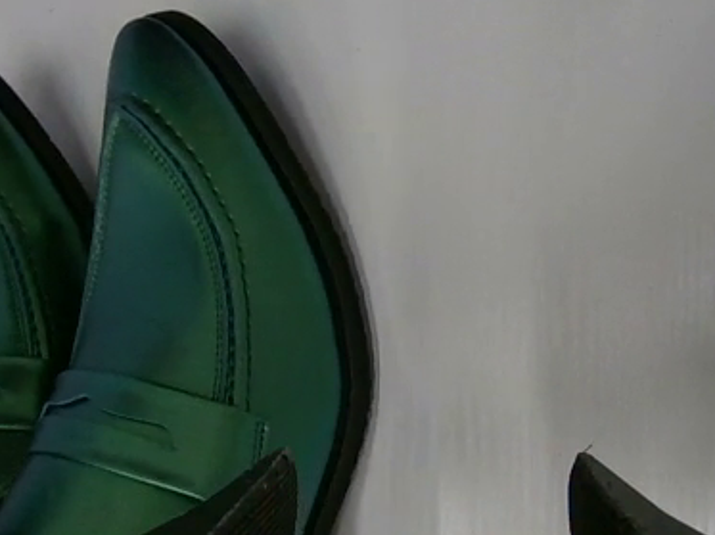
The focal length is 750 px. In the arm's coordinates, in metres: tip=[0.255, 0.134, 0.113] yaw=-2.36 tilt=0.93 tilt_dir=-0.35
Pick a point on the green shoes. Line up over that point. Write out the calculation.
Green shoes: pixel (190, 300)
Where the gripper would land: (590, 417)
Error right in the image ≈ -0.112 m
Error up in the image ≈ 0.036 m
Image right, in the arm's axes = (cos(yaw), sin(yaw)) = (cos(-2.36), sin(-2.36)) = (-0.710, -0.704)
Image up, in the arm's axes = (-sin(yaw), cos(yaw)) = (0.704, -0.710)
Move = error right · image right + error up · image up = -0.112 · (-0.710, -0.704) + 0.036 · (0.704, -0.710) = (0.105, 0.053) m
Target = tip + move = (0.255, 0.134) + (0.105, 0.053) = (0.360, 0.187) m
Length of the move = √(0.105² + 0.053²) = 0.118 m
Lined up before the move (within 0.02 m)? 0.118 ≥ 0.02, so no
